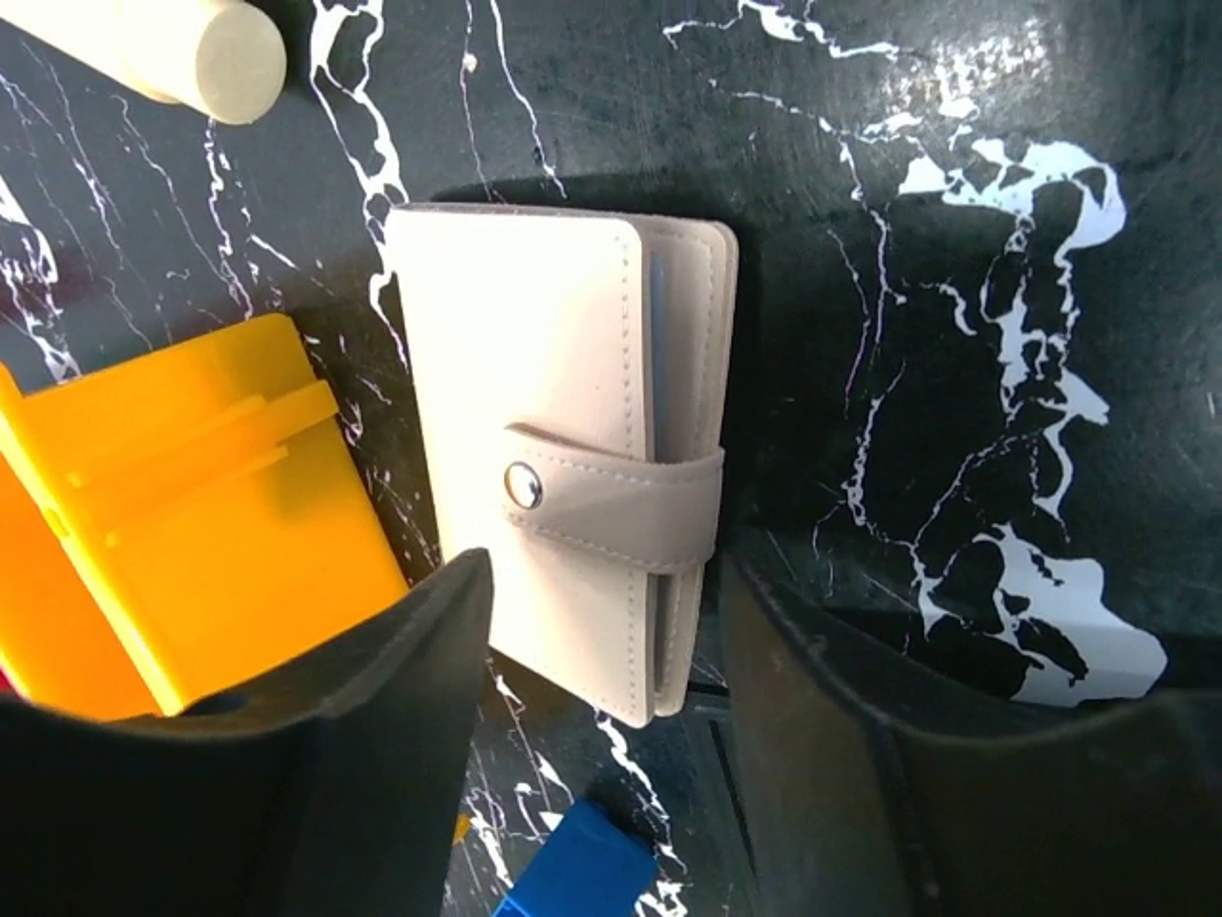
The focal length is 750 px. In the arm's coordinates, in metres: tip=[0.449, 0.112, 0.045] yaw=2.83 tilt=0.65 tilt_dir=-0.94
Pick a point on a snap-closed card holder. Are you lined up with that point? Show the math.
Snap-closed card holder: at (569, 329)
Going straight down, the gripper lands at: (604, 565)
Error right in the picture: about -0.009 m
Error up in the picture: about 0.045 m
Picture right, in the arm's axes = (cos(yaw), sin(yaw)) = (cos(2.83), sin(2.83)) = (-0.952, 0.307)
Picture up, in the arm's axes = (-sin(yaw), cos(yaw)) = (-0.307, -0.952)
Move = error right * picture right + error up * picture up = -0.009 * (-0.952, 0.307) + 0.045 * (-0.307, -0.952) = (-0.005, -0.046) m
Target = tip + move = (0.449, 0.112) + (-0.005, -0.046) = (0.444, 0.066) m
Length of the move = sqrt((-0.005)^2 + (-0.046)^2) = 0.046 m
Lined up (within 0.02 m)? 0.046 >= 0.02, so no
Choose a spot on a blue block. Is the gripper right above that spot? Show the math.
Blue block: at (592, 870)
Going straight down, the gripper lands at: (604, 565)
Error right in the picture: about -0.011 m
Error up in the picture: about -0.124 m
Picture right, in the arm's axes = (cos(yaw), sin(yaw)) = (cos(2.83), sin(2.83)) = (-0.952, 0.307)
Picture up, in the arm's axes = (-sin(yaw), cos(yaw)) = (-0.307, -0.952)
Move = error right * picture right + error up * picture up = -0.011 * (-0.952, 0.307) + (-0.124) * (-0.307, -0.952) = (0.049, 0.115) m
Target = tip + move = (0.449, 0.112) + (0.049, 0.115) = (0.498, 0.227) m
Length of the move = sqrt(0.049^2 + 0.115^2) = 0.125 m
Lined up (within 0.02 m)? 0.125 >= 0.02, so no
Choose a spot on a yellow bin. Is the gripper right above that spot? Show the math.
Yellow bin: at (193, 539)
Going straight down, the gripper lands at: (604, 565)
Error right in the picture: about -0.101 m
Error up in the picture: about -0.015 m (as if seen from straight overhead; perspective puts the point's pixel above the landing spot)
Picture right, in the arm's axes = (cos(yaw), sin(yaw)) = (cos(2.83), sin(2.83)) = (-0.952, 0.307)
Picture up, in the arm's axes = (-sin(yaw), cos(yaw)) = (-0.307, -0.952)
Move = error right * picture right + error up * picture up = -0.101 * (-0.952, 0.307) + (-0.015) * (-0.307, -0.952) = (0.101, -0.017) m
Target = tip + move = (0.449, 0.112) + (0.101, -0.017) = (0.550, 0.095) m
Length of the move = sqrt(0.101^2 + (-0.017)^2) = 0.102 m
Lined up (within 0.02 m)? 0.102 >= 0.02, so no
